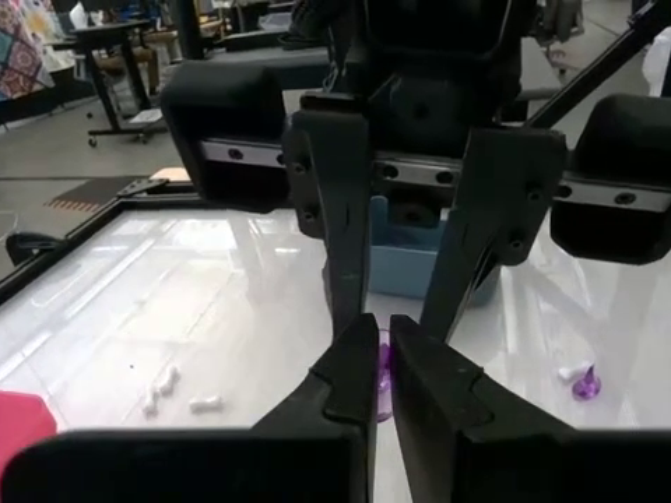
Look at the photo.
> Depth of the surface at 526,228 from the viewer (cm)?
~15.2 cm
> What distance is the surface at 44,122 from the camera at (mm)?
~5157 mm
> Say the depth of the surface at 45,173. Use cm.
~361.9 cm
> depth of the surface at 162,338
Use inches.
~16.5 in
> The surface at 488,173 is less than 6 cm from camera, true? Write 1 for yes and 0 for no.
0
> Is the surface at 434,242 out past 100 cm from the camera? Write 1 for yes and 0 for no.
0
